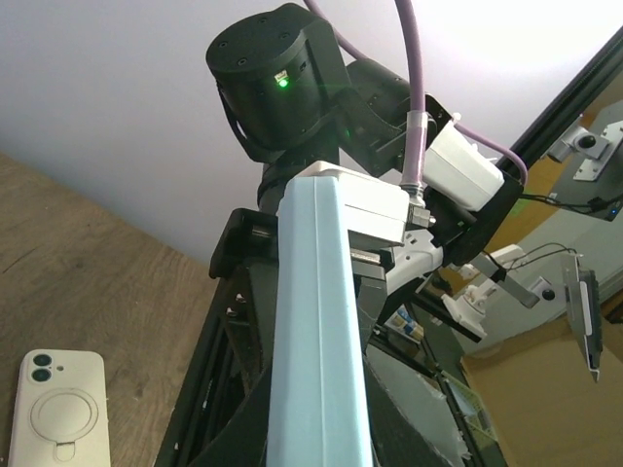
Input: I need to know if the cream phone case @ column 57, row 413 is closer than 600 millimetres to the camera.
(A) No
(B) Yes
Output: B
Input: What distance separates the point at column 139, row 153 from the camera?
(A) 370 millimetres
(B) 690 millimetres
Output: B
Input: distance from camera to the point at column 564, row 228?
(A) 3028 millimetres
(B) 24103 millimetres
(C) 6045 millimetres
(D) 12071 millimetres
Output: A
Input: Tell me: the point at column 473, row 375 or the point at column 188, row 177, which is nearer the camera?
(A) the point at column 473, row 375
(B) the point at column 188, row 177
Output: B
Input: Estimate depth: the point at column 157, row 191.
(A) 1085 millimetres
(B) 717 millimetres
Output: B
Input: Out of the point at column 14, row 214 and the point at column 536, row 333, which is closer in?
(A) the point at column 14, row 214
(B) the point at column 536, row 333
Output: A
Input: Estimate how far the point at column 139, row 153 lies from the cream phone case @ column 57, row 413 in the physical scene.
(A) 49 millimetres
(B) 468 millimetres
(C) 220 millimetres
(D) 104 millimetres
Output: B
